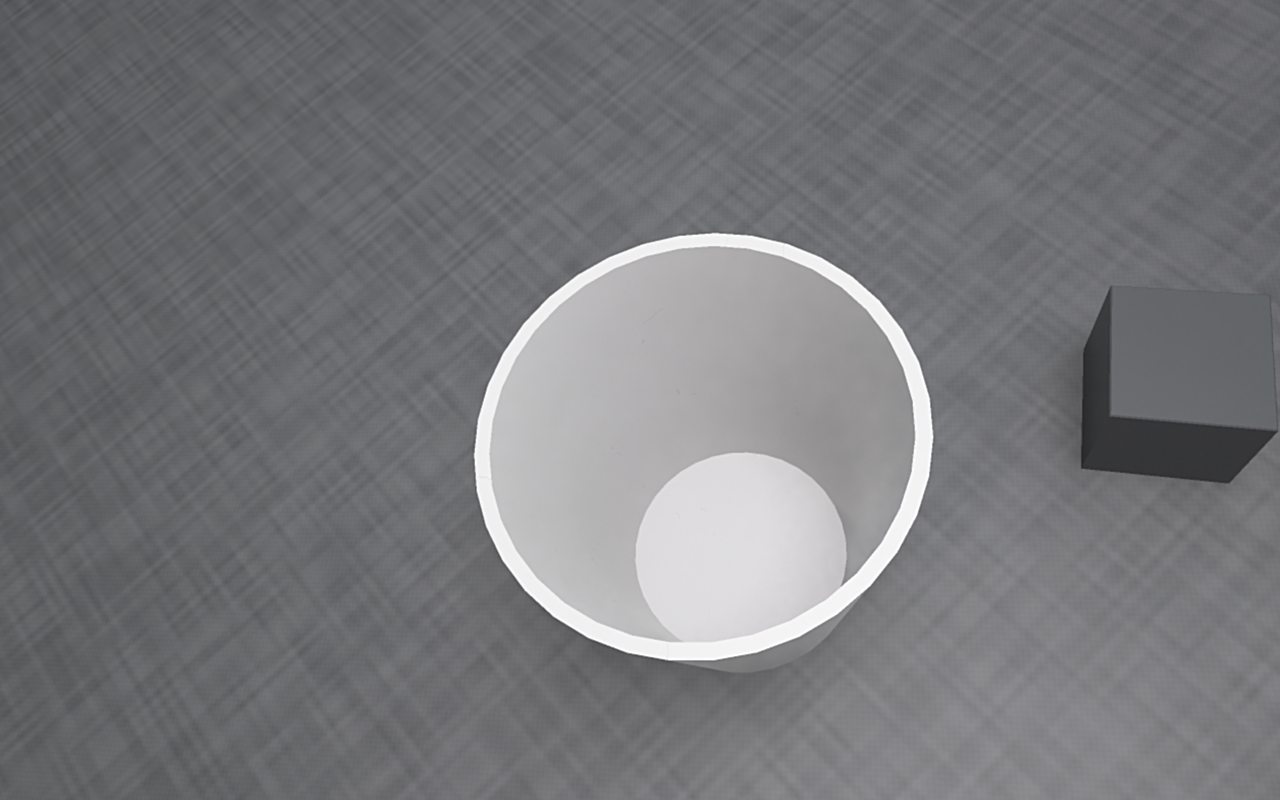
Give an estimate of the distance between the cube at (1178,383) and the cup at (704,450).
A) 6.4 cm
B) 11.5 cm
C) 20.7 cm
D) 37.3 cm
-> B) 11.5 cm
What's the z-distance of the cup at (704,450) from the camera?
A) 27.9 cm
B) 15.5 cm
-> A) 27.9 cm
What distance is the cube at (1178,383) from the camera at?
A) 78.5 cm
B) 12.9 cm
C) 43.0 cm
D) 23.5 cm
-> D) 23.5 cm
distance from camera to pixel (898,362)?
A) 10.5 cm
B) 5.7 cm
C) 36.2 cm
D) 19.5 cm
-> D) 19.5 cm
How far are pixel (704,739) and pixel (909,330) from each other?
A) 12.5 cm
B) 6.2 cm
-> A) 12.5 cm
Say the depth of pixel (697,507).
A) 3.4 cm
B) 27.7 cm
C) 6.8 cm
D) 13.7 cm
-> B) 27.7 cm
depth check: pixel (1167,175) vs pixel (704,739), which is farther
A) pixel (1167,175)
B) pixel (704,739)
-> A) pixel (1167,175)
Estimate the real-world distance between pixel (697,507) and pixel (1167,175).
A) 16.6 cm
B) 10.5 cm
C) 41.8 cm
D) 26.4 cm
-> A) 16.6 cm
